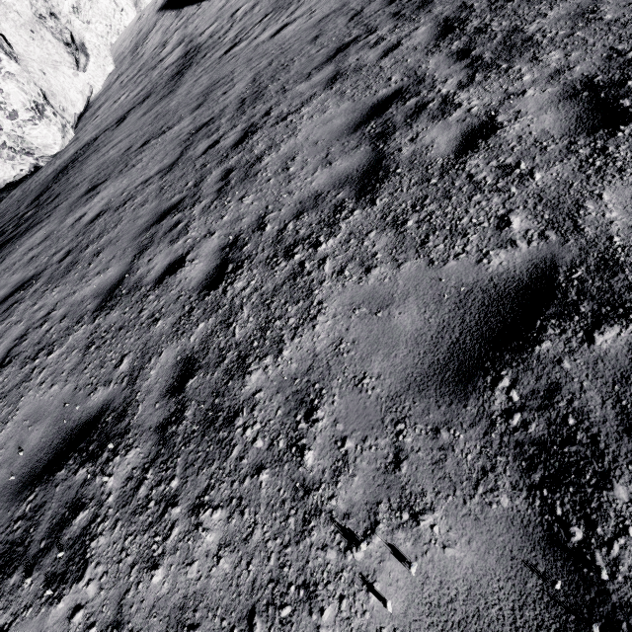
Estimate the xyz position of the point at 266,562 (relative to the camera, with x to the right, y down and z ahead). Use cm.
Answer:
(-29, 144, 184)

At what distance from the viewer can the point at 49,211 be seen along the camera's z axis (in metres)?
10.3

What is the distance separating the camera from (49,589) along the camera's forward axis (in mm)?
2291

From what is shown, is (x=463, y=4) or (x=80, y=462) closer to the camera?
(x=80, y=462)

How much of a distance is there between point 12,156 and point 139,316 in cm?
2242

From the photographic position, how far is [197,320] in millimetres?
3484

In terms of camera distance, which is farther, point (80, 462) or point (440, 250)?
point (80, 462)

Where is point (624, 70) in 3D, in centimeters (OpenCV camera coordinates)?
(295, -235, 303)

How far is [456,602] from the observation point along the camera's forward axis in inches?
56.4

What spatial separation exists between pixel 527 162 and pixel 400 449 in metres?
2.76

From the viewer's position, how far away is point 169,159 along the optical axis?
7.91m

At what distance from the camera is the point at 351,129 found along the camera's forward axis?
4.70 meters

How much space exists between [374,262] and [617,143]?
213cm

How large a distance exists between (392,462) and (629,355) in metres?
1.40

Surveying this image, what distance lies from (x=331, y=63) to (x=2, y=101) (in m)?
19.7

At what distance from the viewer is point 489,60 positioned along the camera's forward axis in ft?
13.9

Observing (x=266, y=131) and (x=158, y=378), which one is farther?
(x=266, y=131)

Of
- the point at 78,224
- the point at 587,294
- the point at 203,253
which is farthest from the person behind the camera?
the point at 78,224

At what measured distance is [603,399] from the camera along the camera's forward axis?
1.63m

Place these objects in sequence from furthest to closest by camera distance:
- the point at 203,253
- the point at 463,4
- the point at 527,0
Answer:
the point at 463,4
the point at 527,0
the point at 203,253

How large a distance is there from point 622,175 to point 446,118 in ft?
6.85

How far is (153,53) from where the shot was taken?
71.2 feet

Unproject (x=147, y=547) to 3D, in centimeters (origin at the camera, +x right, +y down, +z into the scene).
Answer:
(-117, 161, 219)
